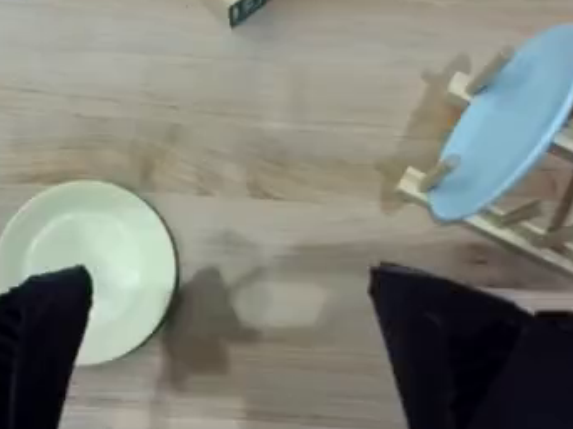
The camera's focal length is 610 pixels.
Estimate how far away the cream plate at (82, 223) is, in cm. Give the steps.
True span ≈ 11.7 cm
Edge pixels: (23, 204), (158, 325)
Apparent span = √((158 − 23)² + (325 − 204)²) = 181 px
Depth = focal length × true span / apparent span = 610 × 11.7 / 181 = 39.4 cm
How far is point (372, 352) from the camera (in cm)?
37.5
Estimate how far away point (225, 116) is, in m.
0.396
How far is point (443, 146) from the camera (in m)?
0.388
